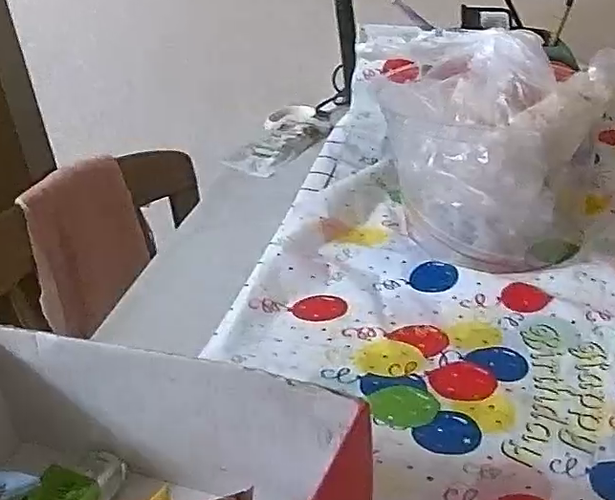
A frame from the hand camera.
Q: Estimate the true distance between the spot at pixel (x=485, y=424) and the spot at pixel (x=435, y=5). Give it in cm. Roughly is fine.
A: ~71 centimeters
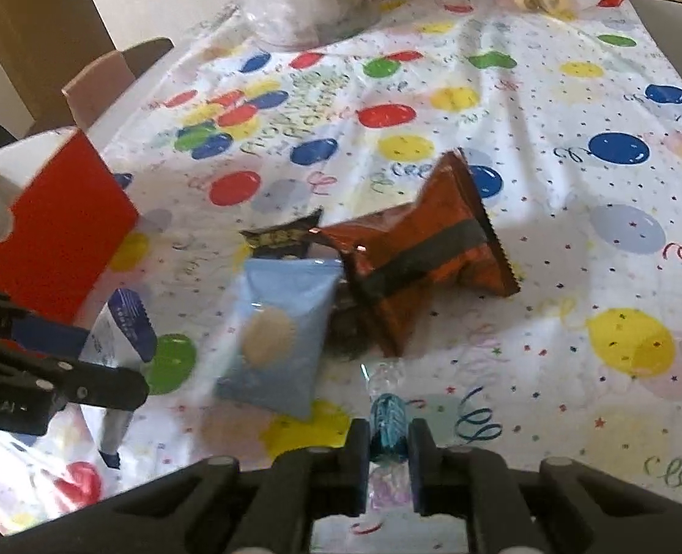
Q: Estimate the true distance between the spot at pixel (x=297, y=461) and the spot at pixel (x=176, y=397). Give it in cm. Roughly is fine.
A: ~18 centimeters
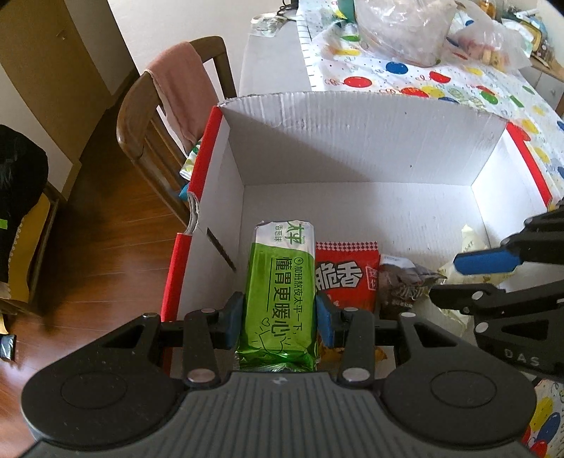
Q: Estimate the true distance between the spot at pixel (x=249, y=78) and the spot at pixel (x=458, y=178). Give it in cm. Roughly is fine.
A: ~35 centimeters
